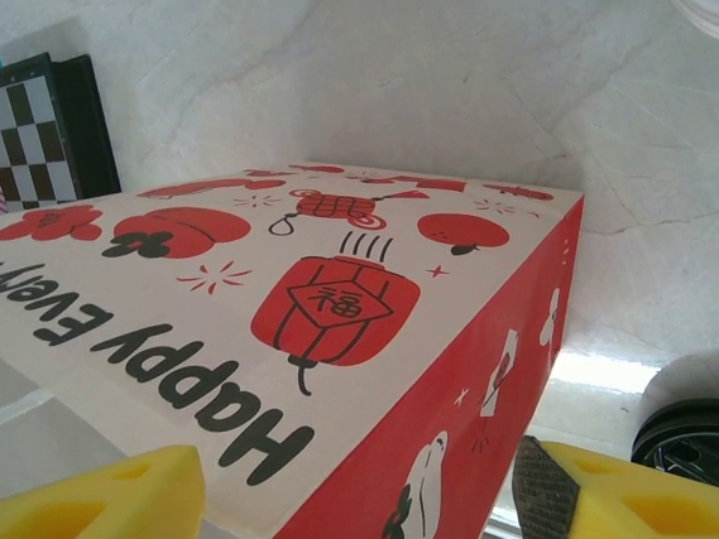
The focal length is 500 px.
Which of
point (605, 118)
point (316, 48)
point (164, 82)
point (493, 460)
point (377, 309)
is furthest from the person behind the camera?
point (164, 82)

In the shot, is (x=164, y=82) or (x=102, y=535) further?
(x=164, y=82)

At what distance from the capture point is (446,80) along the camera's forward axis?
0.32 meters

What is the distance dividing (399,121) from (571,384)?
21.0 centimetres

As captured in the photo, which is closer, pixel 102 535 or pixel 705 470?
pixel 102 535

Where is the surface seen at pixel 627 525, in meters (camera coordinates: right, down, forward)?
(0.034, 0.032, 0.061)

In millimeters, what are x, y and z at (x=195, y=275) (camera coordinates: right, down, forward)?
(-55, 2, 166)

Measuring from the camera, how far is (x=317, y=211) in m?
0.23

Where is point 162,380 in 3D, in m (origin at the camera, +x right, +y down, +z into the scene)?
(-0.047, 0.026, 0.116)

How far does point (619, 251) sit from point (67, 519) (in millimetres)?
298

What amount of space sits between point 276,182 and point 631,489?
251 mm

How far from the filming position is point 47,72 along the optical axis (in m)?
0.47

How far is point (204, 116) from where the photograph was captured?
0.43 meters

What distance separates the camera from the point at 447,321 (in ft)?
0.48

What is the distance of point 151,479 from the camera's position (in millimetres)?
74

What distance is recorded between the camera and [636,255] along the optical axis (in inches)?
11.30

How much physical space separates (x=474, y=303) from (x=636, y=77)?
0.619ft

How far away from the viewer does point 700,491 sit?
6.9cm

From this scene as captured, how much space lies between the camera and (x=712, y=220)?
26.3 centimetres

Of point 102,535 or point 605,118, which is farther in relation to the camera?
point 605,118

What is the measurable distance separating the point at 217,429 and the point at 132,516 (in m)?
0.04

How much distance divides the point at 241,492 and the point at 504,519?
36.4cm

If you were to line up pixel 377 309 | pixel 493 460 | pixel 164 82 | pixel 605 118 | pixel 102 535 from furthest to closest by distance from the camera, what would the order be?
pixel 164 82 → pixel 605 118 → pixel 493 460 → pixel 377 309 → pixel 102 535
